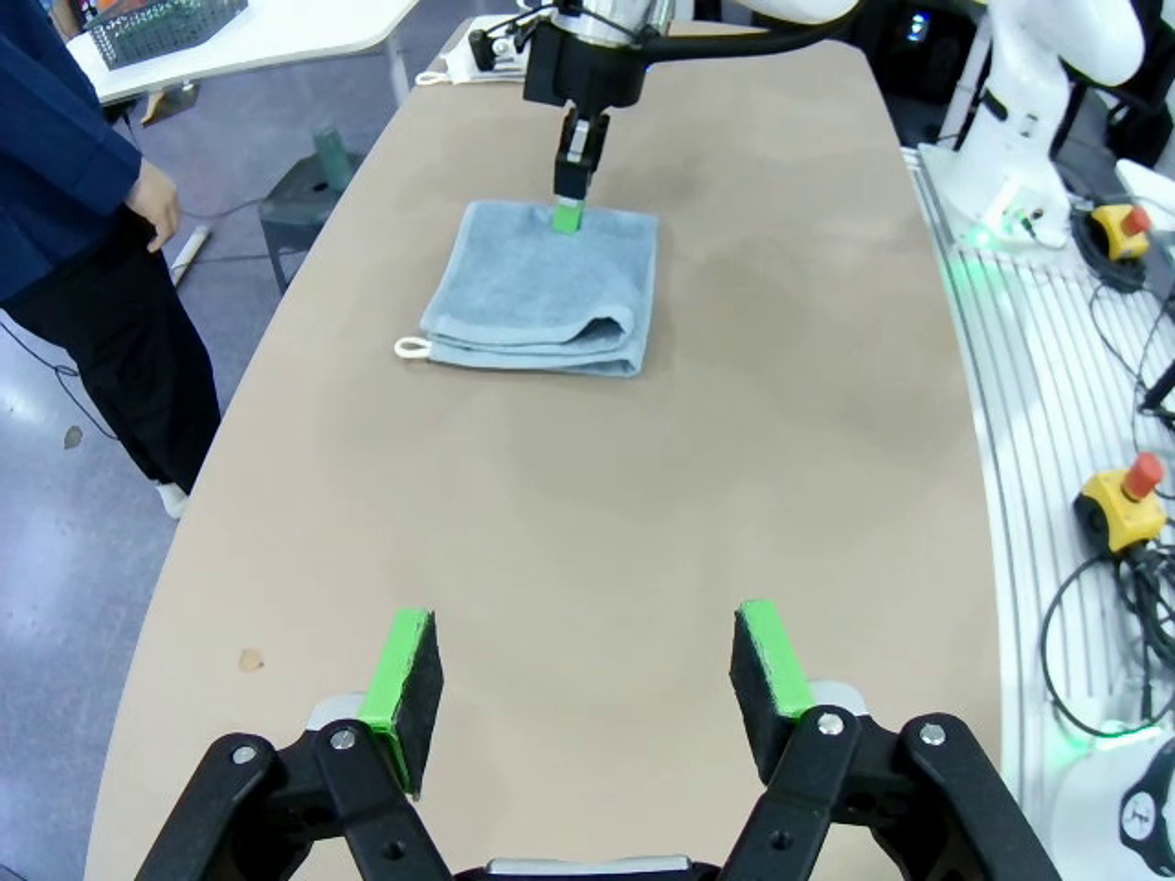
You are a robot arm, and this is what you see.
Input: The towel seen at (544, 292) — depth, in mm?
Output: 539 millimetres.
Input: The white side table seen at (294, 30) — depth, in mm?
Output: 919 millimetres.
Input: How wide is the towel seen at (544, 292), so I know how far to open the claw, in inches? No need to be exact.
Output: 7 inches.
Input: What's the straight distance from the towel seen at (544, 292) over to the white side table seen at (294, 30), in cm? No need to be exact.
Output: 86 centimetres.
